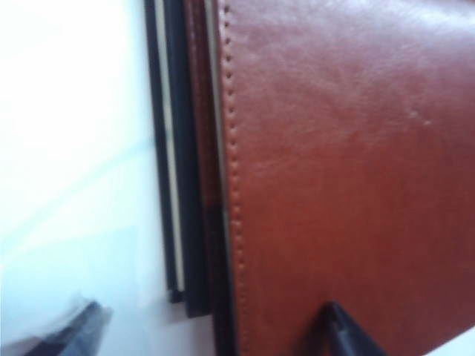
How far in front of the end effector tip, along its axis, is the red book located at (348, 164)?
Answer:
Approx. 2.9 centimetres.
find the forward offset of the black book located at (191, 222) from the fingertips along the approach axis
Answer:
Approx. 1.9 centimetres.
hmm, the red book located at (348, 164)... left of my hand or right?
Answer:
Right.
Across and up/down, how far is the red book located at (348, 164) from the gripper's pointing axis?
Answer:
Right: 4.1 centimetres, up: 3.3 centimetres.
